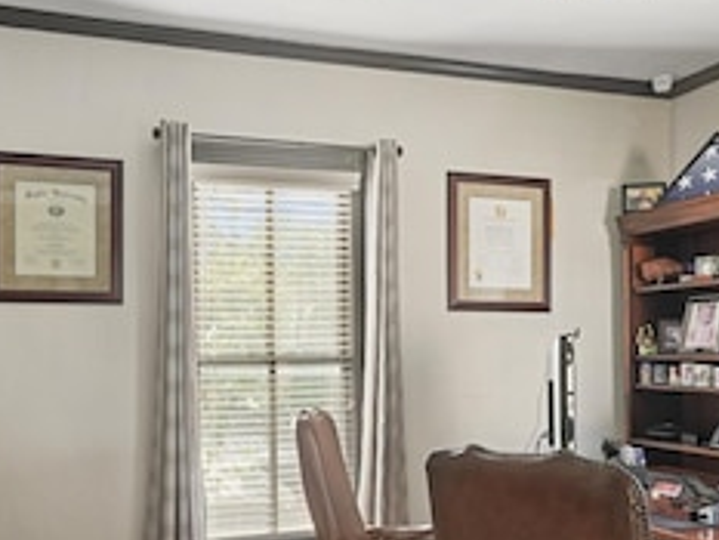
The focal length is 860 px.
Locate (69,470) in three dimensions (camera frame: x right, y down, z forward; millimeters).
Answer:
(-1345, 935, 3830)

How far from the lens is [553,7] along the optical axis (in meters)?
4.12

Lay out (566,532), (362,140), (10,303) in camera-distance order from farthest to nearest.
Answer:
(362,140) → (10,303) → (566,532)

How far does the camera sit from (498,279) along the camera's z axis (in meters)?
4.77

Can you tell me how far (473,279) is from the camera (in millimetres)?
4711

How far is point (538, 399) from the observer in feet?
15.7

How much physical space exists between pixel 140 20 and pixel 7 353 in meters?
1.67

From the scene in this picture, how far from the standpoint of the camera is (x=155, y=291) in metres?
4.02

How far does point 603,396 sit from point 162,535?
103 inches

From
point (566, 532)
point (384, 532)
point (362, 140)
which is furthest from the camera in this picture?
point (362, 140)

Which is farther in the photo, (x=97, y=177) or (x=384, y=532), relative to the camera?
(x=97, y=177)

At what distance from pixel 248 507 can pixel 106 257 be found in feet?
4.63

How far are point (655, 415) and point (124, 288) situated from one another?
303cm

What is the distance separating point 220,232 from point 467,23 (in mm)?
1545

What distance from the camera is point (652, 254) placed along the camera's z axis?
4983 millimetres

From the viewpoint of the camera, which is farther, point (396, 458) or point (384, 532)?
point (396, 458)

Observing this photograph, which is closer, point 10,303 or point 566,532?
point 566,532

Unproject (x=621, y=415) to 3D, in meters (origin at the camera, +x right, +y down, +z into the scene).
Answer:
(1.50, 0.86, 4.99)

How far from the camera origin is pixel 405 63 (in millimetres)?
4663

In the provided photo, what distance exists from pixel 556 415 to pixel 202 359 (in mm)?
1846

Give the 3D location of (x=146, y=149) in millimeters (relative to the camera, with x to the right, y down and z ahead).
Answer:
(-1020, -552, 4128)

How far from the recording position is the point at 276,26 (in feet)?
14.0

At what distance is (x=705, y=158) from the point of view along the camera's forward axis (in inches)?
178
